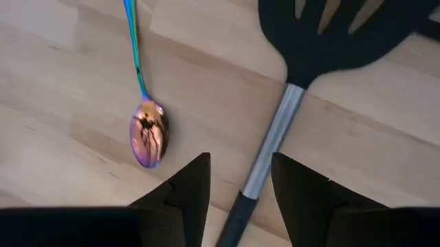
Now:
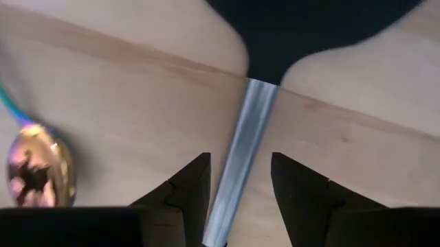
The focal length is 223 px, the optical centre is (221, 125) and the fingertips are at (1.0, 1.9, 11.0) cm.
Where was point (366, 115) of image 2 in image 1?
[367, 117]
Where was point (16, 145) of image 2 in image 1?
[139, 110]
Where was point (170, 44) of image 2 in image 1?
[237, 59]
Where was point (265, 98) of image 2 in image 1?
[295, 97]
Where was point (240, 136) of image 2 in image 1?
[277, 121]
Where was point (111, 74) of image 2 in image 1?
[200, 75]
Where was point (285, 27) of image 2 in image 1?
[313, 54]
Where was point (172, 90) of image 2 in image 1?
[235, 88]
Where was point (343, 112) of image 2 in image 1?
[350, 113]
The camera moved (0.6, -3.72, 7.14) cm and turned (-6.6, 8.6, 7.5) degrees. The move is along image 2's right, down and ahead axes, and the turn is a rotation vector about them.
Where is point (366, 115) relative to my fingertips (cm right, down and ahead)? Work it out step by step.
Match in image 1: (367, 117)
Lens distortion: small
Without the rotation = (367, 117) rotated by (6.6, -8.6, -7.5) degrees = (321, 77)
Disparity in x = 321 − 366 = -45 px
Pixels from centre = 321 − 221 = 100 px
Depth = (focal length × move right − pixels from centre × move ahead) / disparity = (223 × 0.6 − 100 × 7.14) / (-45) = (133.8 − 714) / (-45) = -580.2 / (-45) = 12.9 cm
Right of the camera = (x − centre x) × depth / focal length = (366 − 221) × 12.9 / 223 = 8.4 cm
Down from the camera = (y − centre y) × depth / focal length = (115 − 125) × 12.9 / 223 = -0.6 cm
From the fingertips = (right, down, depth) − fingertips = (8.4, -0.6, 12.9) − (1.0, 1.9, 11.0) = (7.4, -2.5, 1.9) cm
Between the fingers? no
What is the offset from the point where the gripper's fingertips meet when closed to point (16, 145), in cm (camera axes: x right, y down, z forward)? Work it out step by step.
Match in image 1: (139, 110)
Lens distortion: small
Without the rotation = (139, 110) rotated by (6.6, -8.6, -7.5) degrees = (94, 96)
Disparity in x = 94 − 16 = 78 px
Pixels from centre = 94 − 221 = -127 px
Depth = (focal length × move right − pixels from centre × move ahead) / disparity = (223 × 0.6 − (-127) × 7.14) / 78 = (133.8 − (-906.78)) / 78 = 1040.58 / 78 = 13.3 cm
Right of the camera ≈ -12.4 cm
Down from the camera ≈ 1.2 cm
From the fingertips = (right, down, depth) − fingertips = (-12.4, 1.2, 13.3) − (1.0, 1.9, 11.0) = (-13.4, -0.7, 2.3) cm
Between the fingers? no
